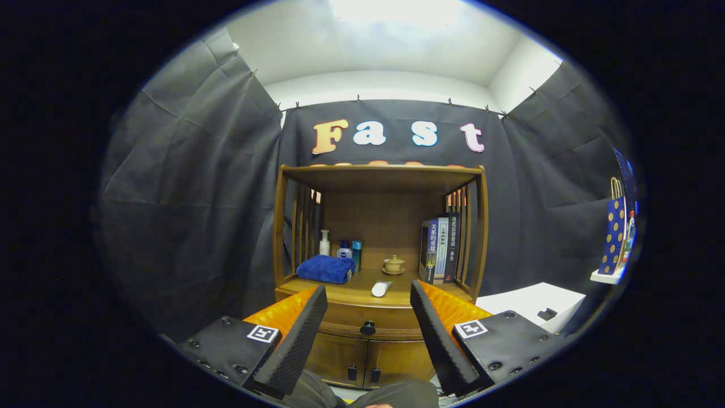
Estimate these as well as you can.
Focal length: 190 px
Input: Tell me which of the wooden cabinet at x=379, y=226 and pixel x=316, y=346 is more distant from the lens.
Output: the wooden cabinet at x=379, y=226
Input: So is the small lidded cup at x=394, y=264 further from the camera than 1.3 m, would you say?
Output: no
